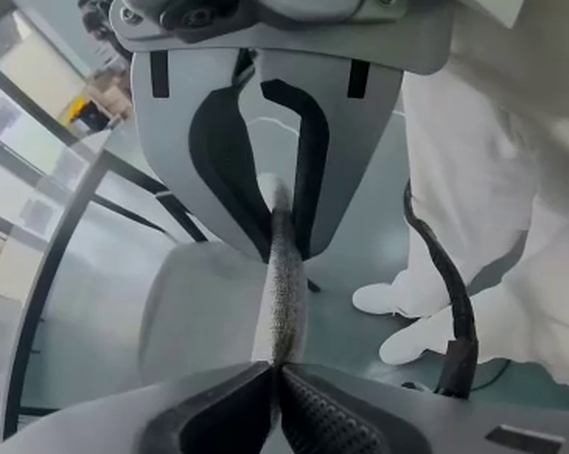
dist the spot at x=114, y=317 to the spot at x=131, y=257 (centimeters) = 43.2
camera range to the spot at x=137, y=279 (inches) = 52.6
